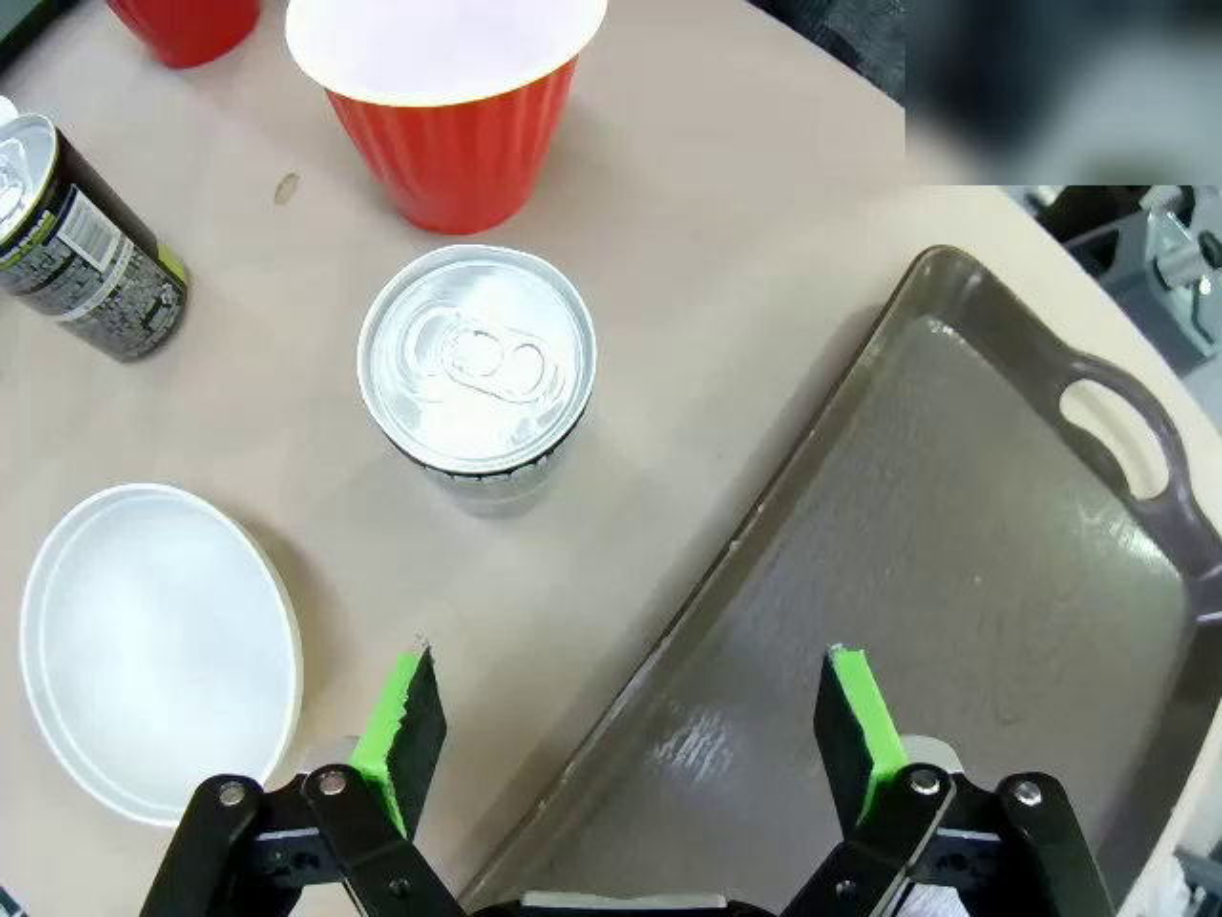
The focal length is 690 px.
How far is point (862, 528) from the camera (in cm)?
26.0
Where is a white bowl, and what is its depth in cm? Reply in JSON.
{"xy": [159, 625], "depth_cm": 22.4}
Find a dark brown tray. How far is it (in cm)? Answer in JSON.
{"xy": [948, 530], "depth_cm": 26.3}
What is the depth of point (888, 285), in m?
0.282
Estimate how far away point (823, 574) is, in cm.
25.6
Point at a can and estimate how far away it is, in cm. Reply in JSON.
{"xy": [478, 352], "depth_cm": 13.6}
